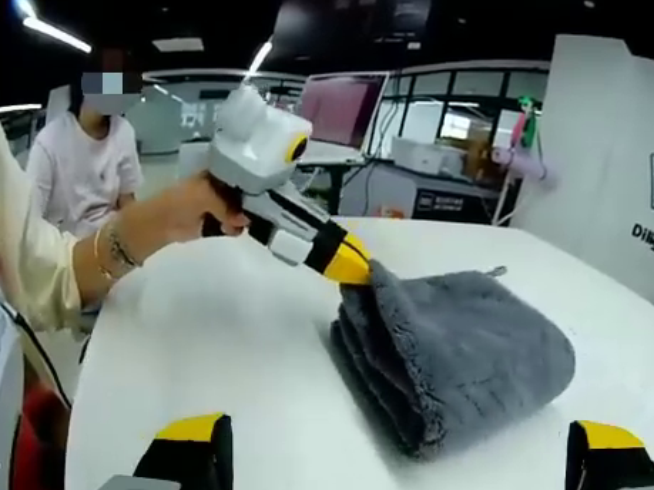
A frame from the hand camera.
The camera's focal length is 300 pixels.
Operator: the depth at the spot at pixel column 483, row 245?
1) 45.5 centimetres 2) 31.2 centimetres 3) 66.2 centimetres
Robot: 3
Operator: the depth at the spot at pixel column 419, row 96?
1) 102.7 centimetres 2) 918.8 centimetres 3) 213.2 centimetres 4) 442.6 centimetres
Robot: 4
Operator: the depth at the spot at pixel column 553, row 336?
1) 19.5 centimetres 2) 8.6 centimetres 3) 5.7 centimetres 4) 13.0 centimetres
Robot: 1
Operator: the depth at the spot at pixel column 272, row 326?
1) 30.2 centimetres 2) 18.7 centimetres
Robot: 1
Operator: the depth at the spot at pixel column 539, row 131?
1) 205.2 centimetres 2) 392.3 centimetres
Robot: 1
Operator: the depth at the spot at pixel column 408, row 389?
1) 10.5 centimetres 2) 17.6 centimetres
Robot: 2
